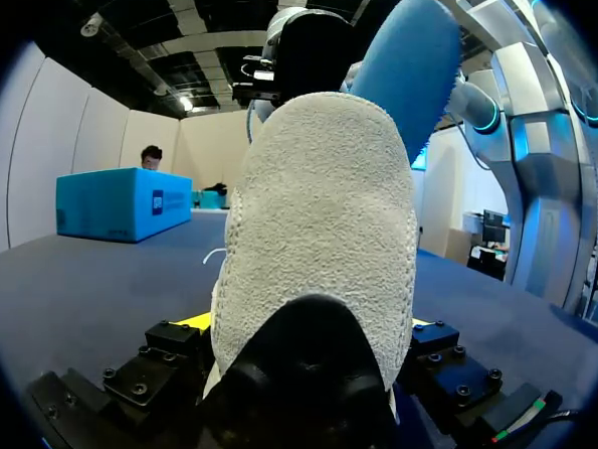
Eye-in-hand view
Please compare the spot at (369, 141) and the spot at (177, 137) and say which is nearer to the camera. the spot at (369, 141)
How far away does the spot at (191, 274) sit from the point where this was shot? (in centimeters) approximately 22.9 cm
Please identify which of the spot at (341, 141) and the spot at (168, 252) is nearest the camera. the spot at (341, 141)
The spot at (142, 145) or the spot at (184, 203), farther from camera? the spot at (142, 145)
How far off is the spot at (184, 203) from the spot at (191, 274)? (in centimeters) approximately 44.3 cm
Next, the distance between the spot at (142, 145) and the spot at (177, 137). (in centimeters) approximately 54.4 cm
